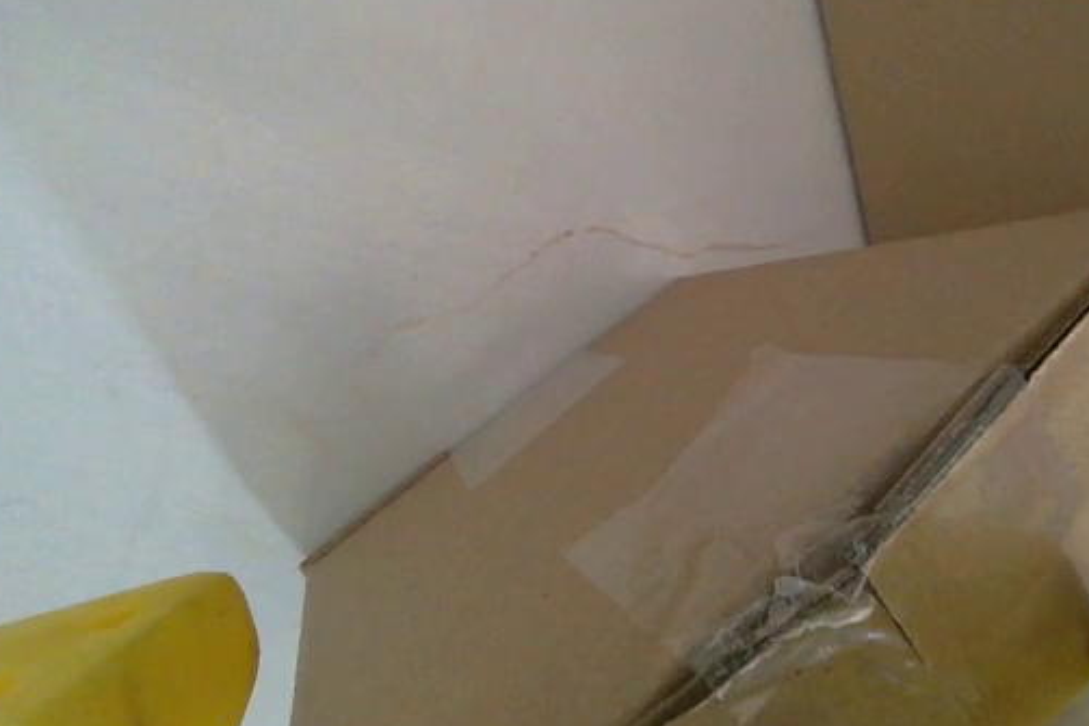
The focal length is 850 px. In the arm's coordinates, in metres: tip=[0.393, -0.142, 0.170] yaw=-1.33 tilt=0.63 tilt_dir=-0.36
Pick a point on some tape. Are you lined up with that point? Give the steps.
Tape: pixel (834, 538)
Going straight down, the gripper lands at: (675, 615)
Offset right in the image ≈ 0.013 m
Offset up in the image ≈ 0.010 m
Image right, in the arm's axes = (cos(yaw), sin(yaw)) = (cos(-1.33), sin(-1.33)) = (0.238, -0.971)
Image up, in the arm's axes = (-sin(yaw), cos(yaw)) = (0.971, 0.238)
Move = offset right · image right + offset up · image up = 0.013 · (0.238, -0.971) + 0.010 · (0.971, 0.238) = (0.013, -0.010) m
Target = tip + move = (0.393, -0.142) + (0.013, -0.010) = (0.406, -0.152) m
Distance to move = √(0.013² + (-0.010)²) = 0.016 m
Lined up (within 0.02 m)? 0.016 < 0.02, so yes
